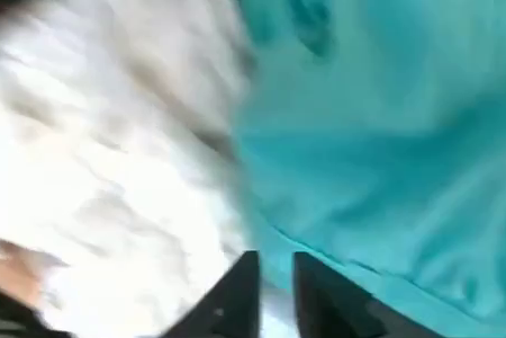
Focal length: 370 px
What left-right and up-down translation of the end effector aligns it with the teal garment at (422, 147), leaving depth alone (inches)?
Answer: Right: 4.5 inches, up: 0.1 inches
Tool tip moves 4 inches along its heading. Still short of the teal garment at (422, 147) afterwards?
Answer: Yes
